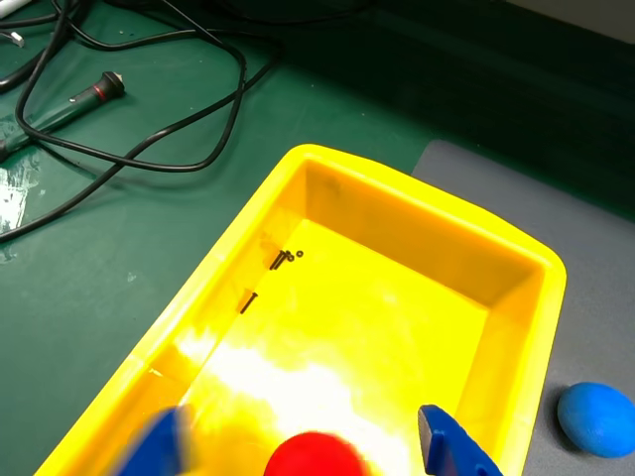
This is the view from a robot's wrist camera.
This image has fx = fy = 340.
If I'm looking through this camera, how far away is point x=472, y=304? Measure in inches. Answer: 6.7 inches
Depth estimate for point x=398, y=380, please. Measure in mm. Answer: 153 millimeters
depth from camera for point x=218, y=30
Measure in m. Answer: 0.255 meters
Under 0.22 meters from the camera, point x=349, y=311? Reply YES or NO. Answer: YES
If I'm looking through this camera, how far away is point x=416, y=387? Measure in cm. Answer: 15.2 centimeters
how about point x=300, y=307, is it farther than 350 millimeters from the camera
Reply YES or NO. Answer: NO
